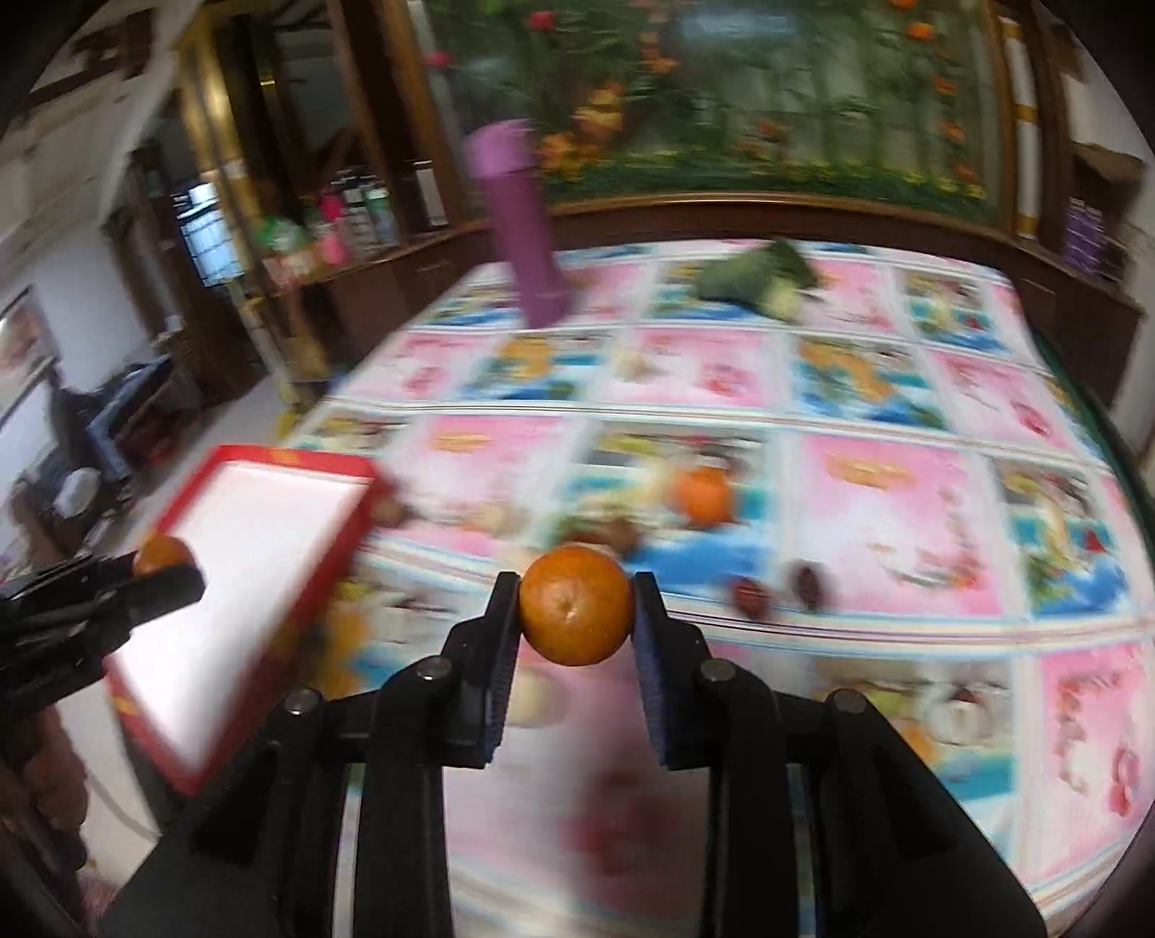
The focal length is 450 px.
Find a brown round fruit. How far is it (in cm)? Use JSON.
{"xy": [575, 597], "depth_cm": 10.5}
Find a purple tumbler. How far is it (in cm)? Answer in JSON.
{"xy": [503, 161], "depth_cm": 32.9}
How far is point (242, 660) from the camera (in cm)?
20.8
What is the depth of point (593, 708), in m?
0.17
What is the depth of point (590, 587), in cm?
10.6
